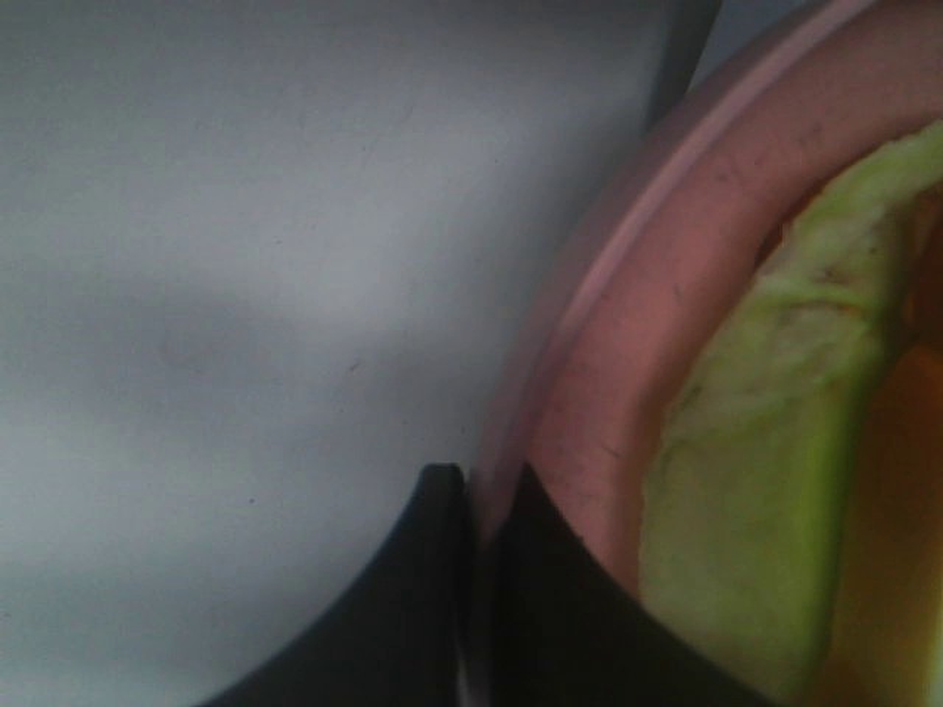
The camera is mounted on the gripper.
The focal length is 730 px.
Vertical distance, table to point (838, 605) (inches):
4.0
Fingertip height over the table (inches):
3.4
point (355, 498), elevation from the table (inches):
0.0
